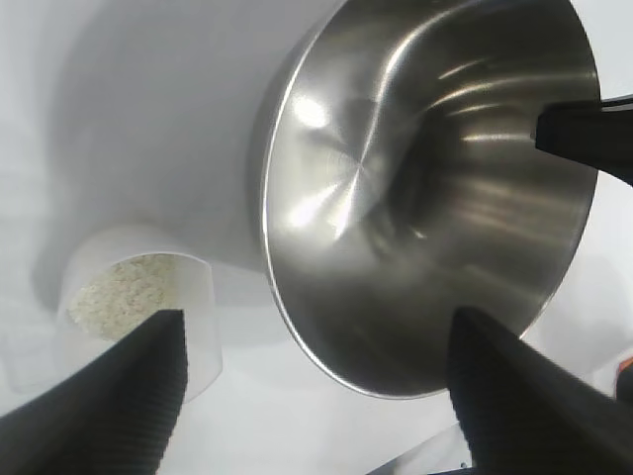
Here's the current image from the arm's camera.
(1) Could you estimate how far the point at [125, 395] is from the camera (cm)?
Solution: 9 cm, roughly.
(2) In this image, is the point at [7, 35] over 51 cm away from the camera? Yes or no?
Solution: no
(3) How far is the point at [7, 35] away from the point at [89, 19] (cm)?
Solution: Around 4 cm, point to point.
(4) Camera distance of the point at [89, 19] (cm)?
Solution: That's 25 cm.
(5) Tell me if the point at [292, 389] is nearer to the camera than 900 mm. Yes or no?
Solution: yes
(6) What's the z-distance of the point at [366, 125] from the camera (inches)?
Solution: It's 12 in away.
